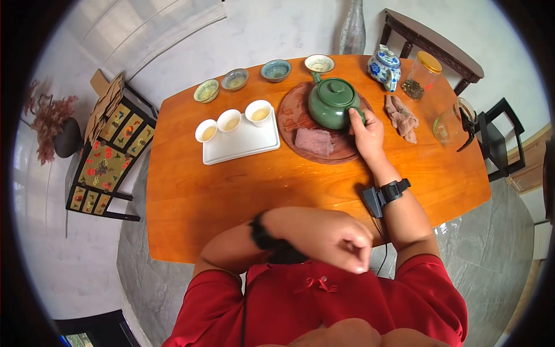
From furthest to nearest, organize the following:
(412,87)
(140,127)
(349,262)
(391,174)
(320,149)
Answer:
1. (140,127)
2. (412,87)
3. (320,149)
4. (391,174)
5. (349,262)

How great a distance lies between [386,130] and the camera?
406 millimetres

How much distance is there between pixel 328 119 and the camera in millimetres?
364

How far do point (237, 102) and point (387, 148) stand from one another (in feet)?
1.462

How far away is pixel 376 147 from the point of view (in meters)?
0.313

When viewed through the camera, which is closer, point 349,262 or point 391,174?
point 349,262

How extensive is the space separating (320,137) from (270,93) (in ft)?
0.753

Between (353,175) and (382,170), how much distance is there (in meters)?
0.082

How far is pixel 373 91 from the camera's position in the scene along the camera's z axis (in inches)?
16.99

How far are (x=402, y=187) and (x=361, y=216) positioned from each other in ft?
0.374

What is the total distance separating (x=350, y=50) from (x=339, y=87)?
95.9 cm

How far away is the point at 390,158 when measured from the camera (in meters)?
0.384

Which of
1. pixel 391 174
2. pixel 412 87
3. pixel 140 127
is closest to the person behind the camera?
pixel 391 174

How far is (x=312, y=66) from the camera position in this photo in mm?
457

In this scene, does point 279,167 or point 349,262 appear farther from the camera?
point 279,167

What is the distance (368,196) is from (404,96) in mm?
376

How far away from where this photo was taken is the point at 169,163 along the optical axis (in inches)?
17.98

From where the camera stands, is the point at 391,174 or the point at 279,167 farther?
the point at 279,167

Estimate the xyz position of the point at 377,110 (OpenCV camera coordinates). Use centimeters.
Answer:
(25.5, -19.1, 42.0)

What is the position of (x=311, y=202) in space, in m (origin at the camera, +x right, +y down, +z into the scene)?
(0.055, 0.050, 0.386)

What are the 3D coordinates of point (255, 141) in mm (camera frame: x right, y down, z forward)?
(-74, -93, 422)

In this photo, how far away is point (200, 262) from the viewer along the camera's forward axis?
28.0cm

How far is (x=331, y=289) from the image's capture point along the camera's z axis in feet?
0.804
